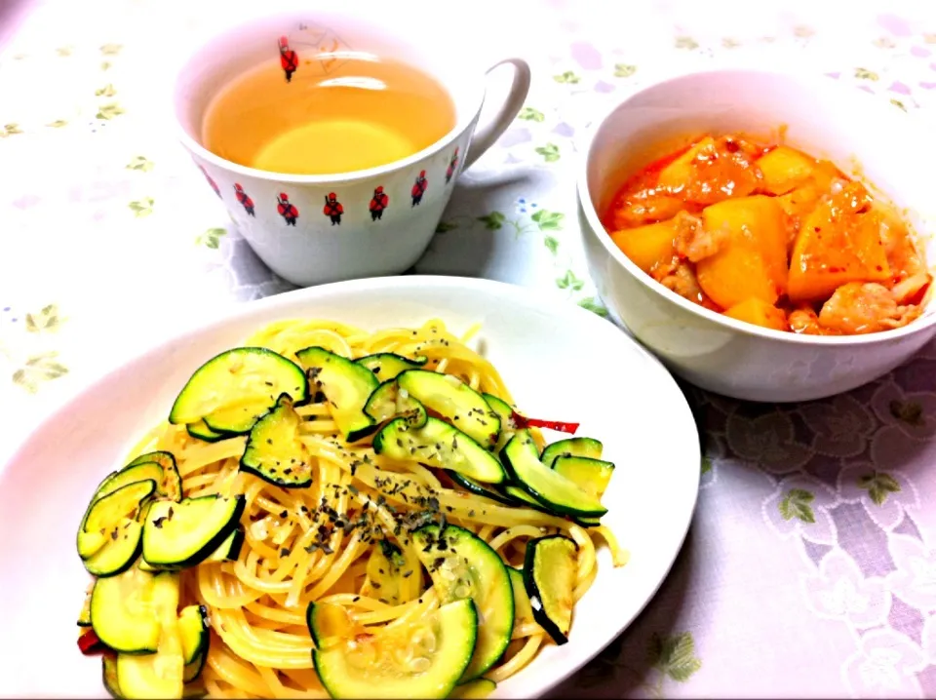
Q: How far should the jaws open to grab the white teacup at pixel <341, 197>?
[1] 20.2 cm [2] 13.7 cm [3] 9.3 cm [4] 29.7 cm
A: 3
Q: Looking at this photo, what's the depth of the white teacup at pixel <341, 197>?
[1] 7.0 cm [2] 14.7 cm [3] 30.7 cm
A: 3
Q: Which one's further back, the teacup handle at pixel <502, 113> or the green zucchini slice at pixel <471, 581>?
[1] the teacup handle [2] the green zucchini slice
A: 1
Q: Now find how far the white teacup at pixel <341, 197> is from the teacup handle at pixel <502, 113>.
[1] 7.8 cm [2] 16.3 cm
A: 1
